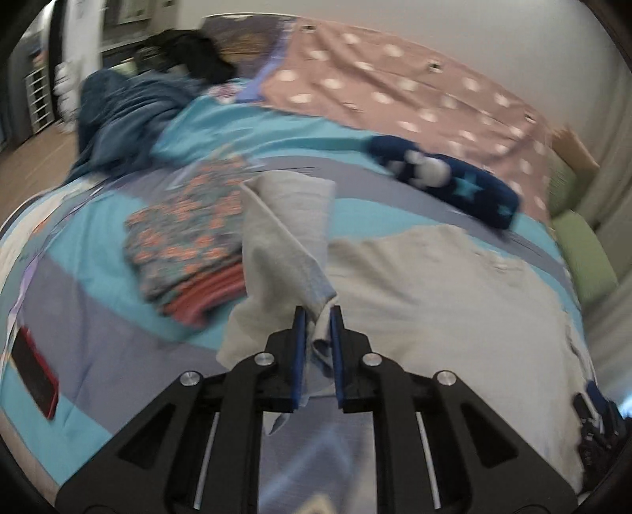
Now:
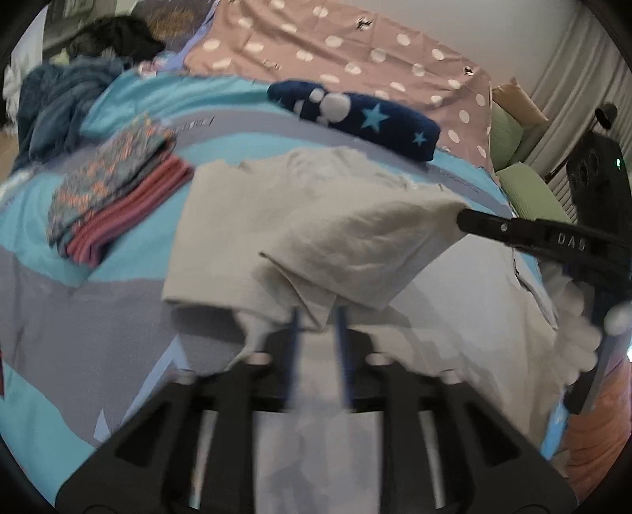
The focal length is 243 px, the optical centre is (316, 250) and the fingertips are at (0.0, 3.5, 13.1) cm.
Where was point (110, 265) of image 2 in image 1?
[219, 333]
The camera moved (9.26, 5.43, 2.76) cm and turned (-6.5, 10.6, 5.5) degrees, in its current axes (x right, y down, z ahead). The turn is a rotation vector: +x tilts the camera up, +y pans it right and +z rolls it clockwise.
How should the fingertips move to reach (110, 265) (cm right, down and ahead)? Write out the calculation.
Same point in image 1: (219, 333)
Lens distortion: too large to triangulate
Depth ≈ 18.8 cm
Right of the camera ≈ -21.8 cm
Down from the camera ≈ 1.5 cm
Offset = (right, down, depth) - fingertips = (-21.8, 1.5, 18.8) - (0.0, 3.5, 13.1) = (-21.8, -2.0, 5.7) cm
Would the fingertips close on that exact spot? no
